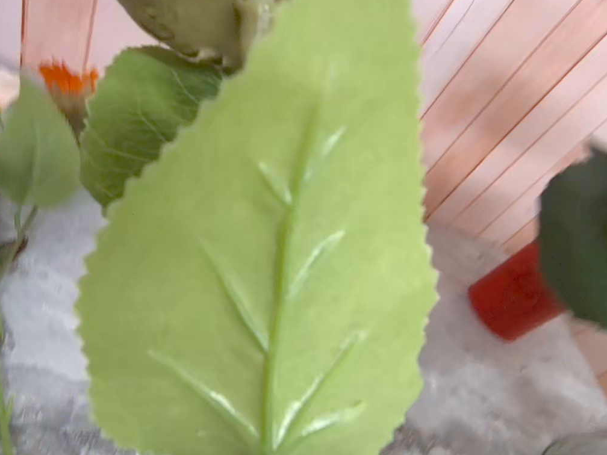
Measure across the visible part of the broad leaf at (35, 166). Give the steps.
Real size ~ 7.5 cm
Opposite edges: (20, 204), (59, 111)
Apparent size = sqrt((59 - 20)**2 + (204 - 111)**2) = 101 px
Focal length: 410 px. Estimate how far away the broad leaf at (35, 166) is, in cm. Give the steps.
Distance = focal length * real size / apparent size = 410 * 7.5 / 101 = 30.4 cm
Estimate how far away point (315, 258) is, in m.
0.067
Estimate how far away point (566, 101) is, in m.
0.559
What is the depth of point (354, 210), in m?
0.065
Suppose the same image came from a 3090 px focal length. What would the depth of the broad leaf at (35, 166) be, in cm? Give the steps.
Distance = focal length * real size / apparent size = 3090 * 7.5 / 101 = 229.5 cm
